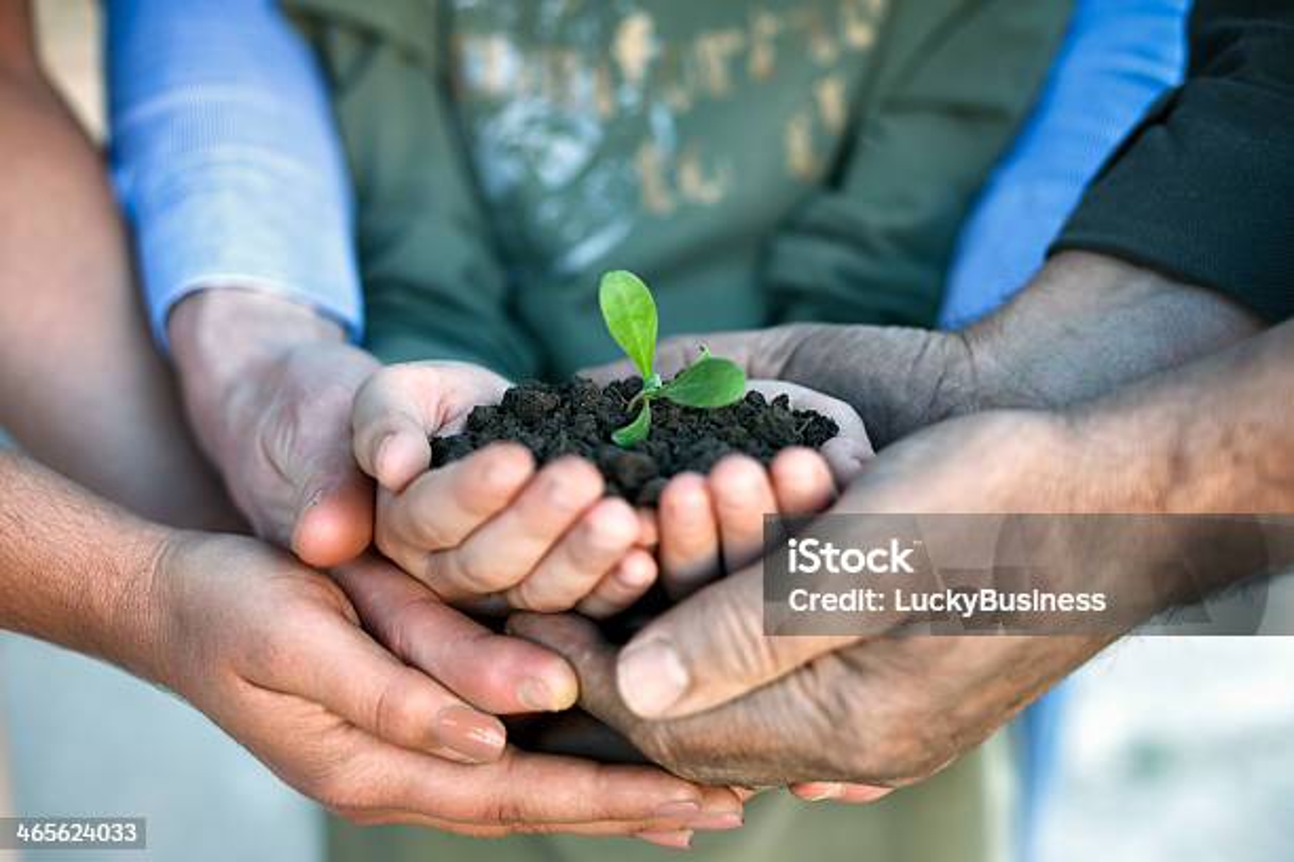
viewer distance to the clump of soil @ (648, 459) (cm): 56.2
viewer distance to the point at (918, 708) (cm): 55.3
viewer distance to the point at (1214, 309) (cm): 63.3
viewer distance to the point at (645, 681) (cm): 54.5
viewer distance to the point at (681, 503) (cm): 54.4
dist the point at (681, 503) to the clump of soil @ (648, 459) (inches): 0.9
